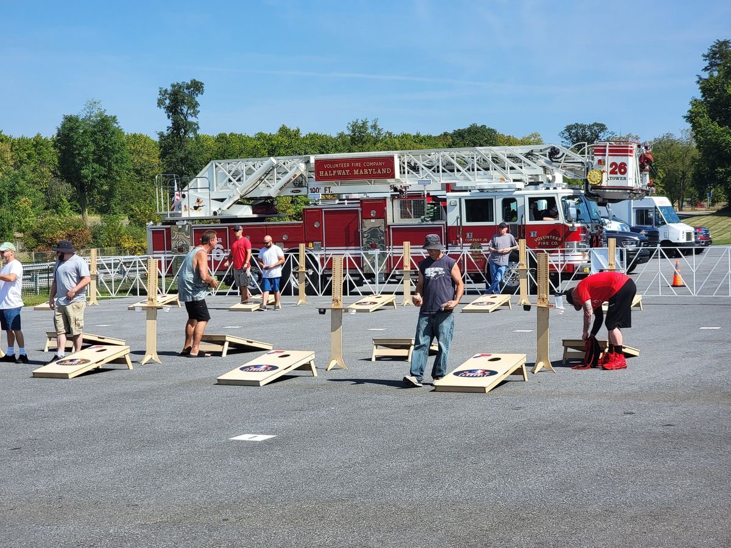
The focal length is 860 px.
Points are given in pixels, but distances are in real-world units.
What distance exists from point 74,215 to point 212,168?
46.3 meters

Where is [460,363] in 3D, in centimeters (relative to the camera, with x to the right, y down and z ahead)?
(136, 129, 1234)

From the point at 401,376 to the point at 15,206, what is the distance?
60.4m

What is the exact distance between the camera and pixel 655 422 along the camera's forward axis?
835 cm

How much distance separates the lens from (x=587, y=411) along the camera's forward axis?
29.3 feet

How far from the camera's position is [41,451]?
7797 mm

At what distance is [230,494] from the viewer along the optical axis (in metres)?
6.34

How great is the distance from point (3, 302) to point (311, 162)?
51.0 ft

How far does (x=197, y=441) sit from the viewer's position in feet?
26.3

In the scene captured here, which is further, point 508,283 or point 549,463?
point 508,283

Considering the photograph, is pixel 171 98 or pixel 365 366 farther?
pixel 171 98

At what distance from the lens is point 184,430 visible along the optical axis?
8.52m

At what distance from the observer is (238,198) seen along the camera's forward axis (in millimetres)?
28406

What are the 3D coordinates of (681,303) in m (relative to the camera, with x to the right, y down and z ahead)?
(7.46, 0.70, 20.34)

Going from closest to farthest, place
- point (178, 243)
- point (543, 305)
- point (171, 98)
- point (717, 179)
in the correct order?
point (543, 305) → point (178, 243) → point (171, 98) → point (717, 179)

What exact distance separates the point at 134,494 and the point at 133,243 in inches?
1955

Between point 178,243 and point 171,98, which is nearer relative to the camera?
point 178,243

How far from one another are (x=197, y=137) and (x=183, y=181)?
4753 mm

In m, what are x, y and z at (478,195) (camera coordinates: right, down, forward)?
(3.24, -2.24, 24.73)

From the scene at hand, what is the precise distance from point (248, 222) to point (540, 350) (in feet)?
56.0

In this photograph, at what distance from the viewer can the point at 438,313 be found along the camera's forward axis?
10.7m

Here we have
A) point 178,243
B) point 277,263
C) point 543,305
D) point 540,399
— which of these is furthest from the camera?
point 178,243

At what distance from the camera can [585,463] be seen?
6.91 meters
